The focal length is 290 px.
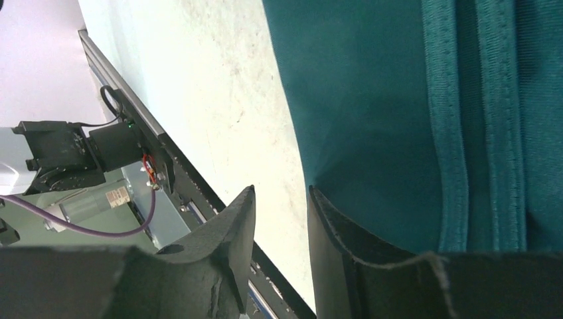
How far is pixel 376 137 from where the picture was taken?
0.117 m

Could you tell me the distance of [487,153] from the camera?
0.086 m

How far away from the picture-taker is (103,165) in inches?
15.22

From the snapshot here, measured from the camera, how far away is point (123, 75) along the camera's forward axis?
0.413 m

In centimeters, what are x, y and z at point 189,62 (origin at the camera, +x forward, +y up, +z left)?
(23.2, 7.9, 7.7)

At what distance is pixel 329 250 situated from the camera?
0.285ft

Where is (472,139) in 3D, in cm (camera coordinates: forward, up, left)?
(8.9, 0.6, -5.9)

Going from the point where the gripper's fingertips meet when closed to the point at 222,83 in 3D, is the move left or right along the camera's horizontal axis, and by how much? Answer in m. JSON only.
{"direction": "left", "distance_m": 0.042}

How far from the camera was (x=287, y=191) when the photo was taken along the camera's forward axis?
19.0cm

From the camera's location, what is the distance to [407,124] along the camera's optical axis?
104mm

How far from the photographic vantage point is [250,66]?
17.1 centimetres

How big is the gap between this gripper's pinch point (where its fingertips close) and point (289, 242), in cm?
7.8

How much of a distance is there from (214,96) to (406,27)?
0.158 metres

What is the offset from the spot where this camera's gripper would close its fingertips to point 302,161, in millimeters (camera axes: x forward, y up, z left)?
(9, 16, -12)

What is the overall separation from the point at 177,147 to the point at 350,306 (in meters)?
0.338

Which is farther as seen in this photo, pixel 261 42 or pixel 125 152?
pixel 125 152

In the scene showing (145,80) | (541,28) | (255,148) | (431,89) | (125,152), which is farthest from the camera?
(125,152)

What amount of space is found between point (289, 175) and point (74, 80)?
646mm

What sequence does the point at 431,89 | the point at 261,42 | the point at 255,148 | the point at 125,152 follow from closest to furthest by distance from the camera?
the point at 431,89 < the point at 261,42 < the point at 255,148 < the point at 125,152

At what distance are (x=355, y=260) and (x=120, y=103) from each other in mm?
466

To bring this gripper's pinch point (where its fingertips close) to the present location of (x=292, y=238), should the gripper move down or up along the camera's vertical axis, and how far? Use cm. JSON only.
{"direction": "down", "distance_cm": 4.0}

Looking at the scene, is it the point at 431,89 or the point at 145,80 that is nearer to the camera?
the point at 431,89

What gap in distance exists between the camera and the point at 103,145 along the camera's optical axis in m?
0.384

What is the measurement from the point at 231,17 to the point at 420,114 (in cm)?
12.4

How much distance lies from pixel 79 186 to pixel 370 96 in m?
0.401

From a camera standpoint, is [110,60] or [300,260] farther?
[110,60]

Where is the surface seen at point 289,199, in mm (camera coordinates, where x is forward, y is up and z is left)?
(191, -26, -3)
